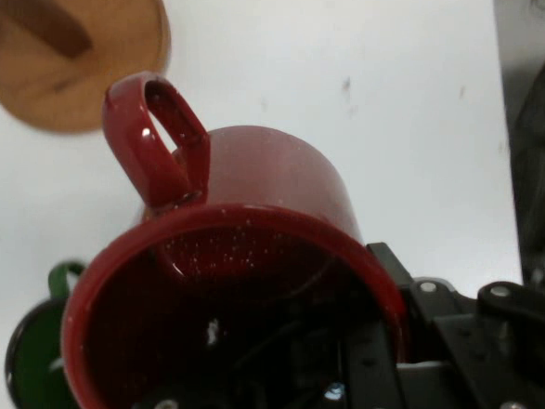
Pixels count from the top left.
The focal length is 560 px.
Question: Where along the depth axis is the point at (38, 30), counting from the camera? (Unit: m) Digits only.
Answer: 0.376

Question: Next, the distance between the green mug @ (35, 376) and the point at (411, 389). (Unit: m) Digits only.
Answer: 0.282

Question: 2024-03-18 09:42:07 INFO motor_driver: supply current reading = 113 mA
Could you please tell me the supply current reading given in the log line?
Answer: The supply current reading in the log line is 113 mA.

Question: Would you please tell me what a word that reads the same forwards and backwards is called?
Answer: A word that reads the same forwards and backwards is called a palindrome.

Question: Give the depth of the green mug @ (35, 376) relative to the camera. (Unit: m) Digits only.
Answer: 0.330

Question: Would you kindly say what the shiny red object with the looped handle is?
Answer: The shiny red object with the looped handle is a mug.

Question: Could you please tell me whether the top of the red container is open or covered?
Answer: It is open.

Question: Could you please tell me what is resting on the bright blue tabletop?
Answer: The tabletop is actually white rather than blue, and there are mugs and a round wooden object on it.

